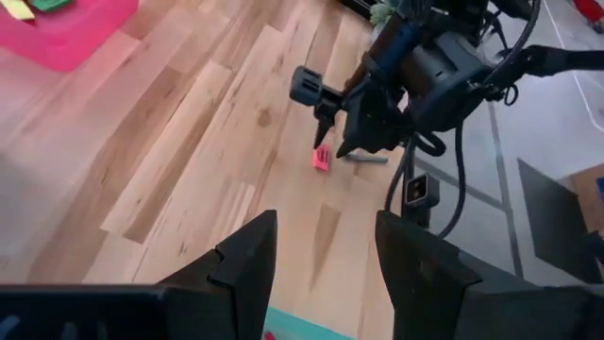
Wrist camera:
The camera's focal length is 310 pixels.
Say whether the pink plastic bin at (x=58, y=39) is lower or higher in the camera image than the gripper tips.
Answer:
higher
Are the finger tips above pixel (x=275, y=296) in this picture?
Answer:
yes
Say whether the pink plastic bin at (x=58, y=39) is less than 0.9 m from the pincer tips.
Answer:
yes
